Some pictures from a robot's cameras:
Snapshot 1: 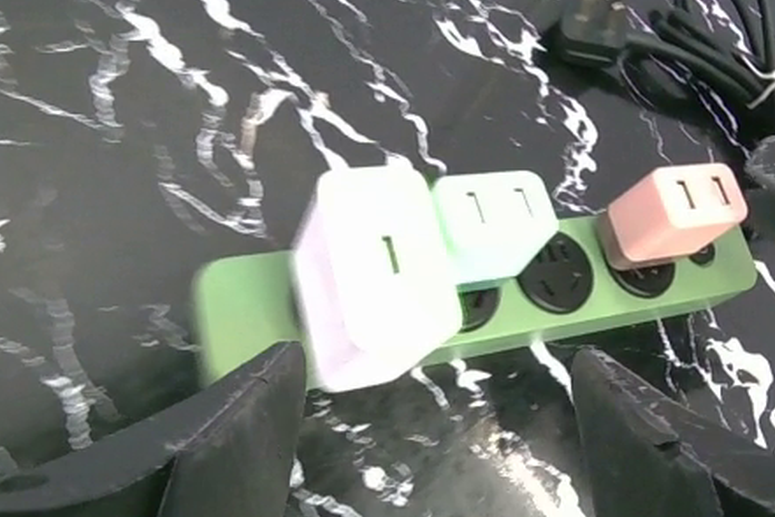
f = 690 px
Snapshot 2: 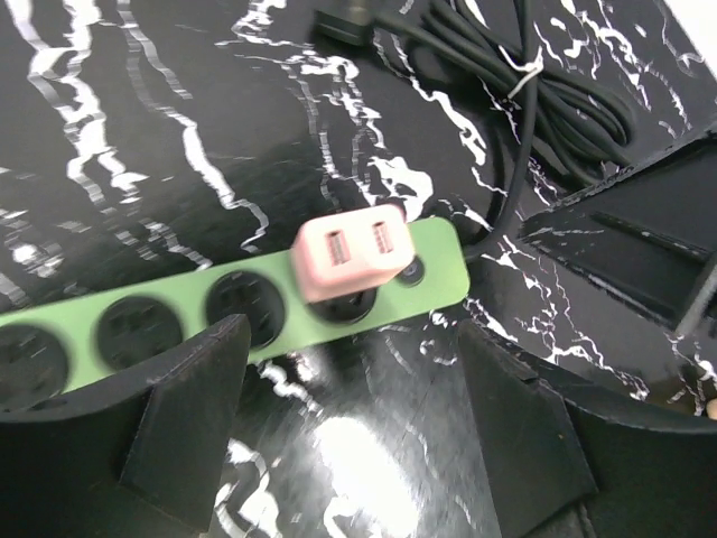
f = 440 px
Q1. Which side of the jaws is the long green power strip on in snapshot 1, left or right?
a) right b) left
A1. b

